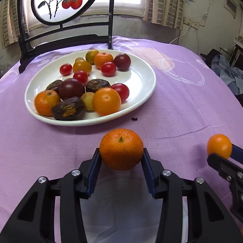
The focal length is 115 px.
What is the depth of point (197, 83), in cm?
24.9
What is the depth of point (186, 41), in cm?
76.9
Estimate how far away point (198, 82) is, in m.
0.25
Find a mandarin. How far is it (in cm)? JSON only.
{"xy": [121, 149], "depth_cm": 9.8}
